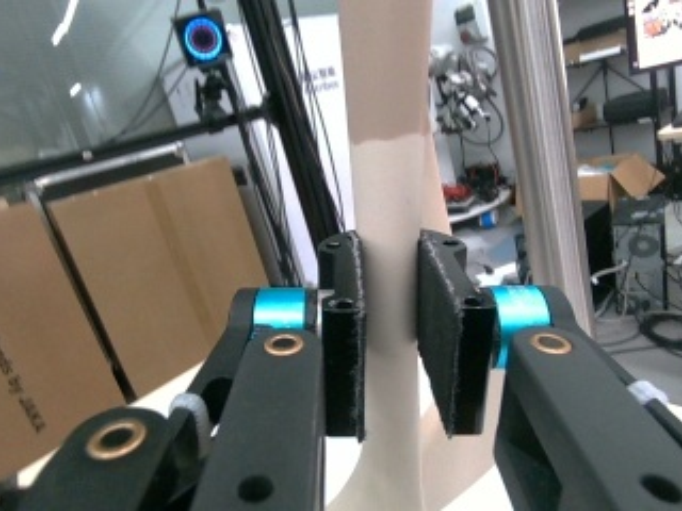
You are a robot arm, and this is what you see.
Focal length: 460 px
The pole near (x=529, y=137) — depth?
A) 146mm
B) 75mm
A
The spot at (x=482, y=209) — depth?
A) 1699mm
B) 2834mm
B
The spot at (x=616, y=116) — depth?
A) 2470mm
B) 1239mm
A
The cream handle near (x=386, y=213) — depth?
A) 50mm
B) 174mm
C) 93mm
C
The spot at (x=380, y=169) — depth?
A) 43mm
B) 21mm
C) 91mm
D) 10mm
C
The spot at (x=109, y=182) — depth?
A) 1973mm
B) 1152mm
A
